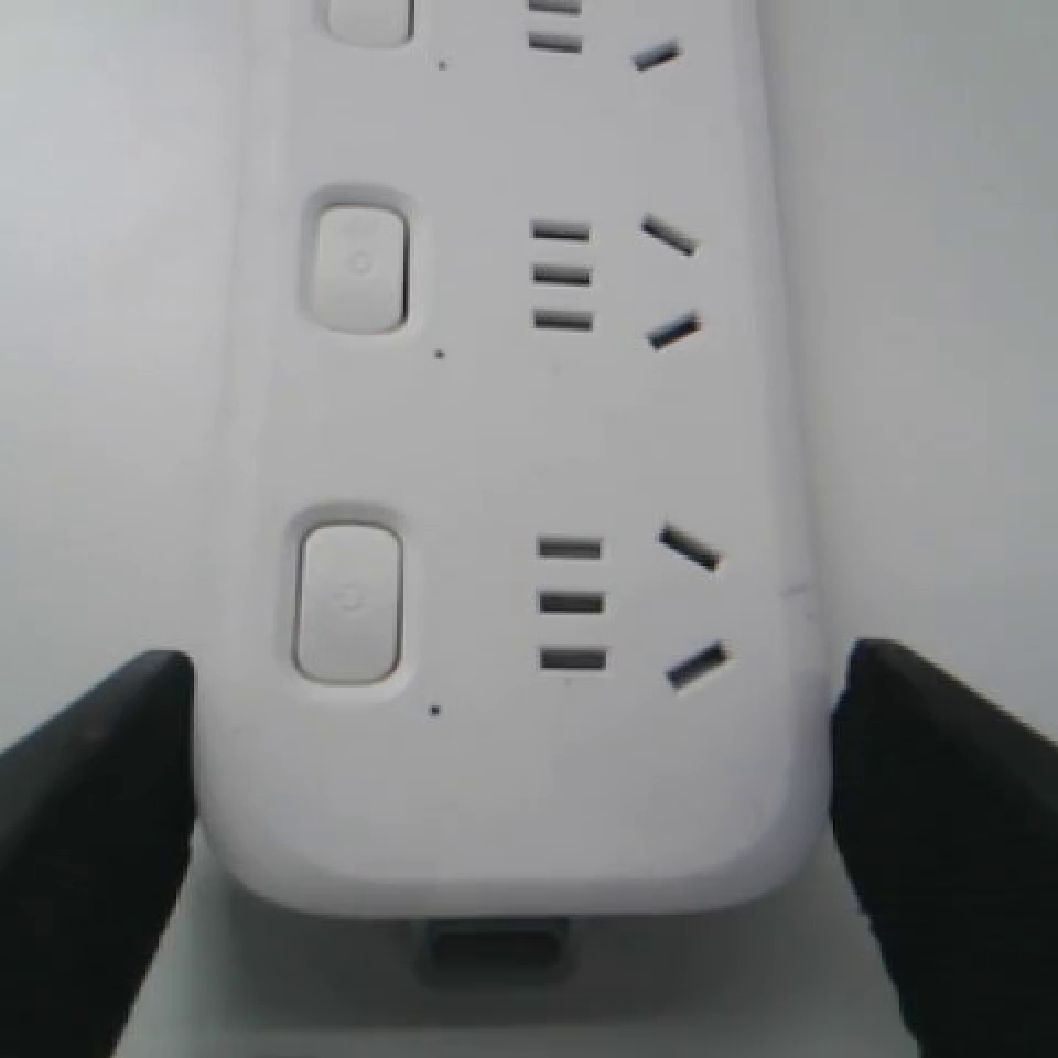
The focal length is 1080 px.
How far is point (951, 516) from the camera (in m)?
0.166
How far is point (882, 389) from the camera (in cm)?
17.1
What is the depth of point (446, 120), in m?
0.141
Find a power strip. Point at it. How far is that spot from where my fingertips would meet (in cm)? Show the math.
Where the fingertips would meet: at (522, 768), depth ≈ 12.0 cm
Power strip: at (514, 682), depth ≈ 11.7 cm
Forward = object depth - fingertip depth = 11.7 - 12.0 = -0.3 cm
Right of the fingertips ≈ -0.1 cm
Down from the fingertips ≈ -1.0 cm
Distance = sqrt(forward^2 + right^2 + down^2) = sqrt((-0.3)^2 + (-0.1)^2 + (-1.0)^2) = 1.0 cm
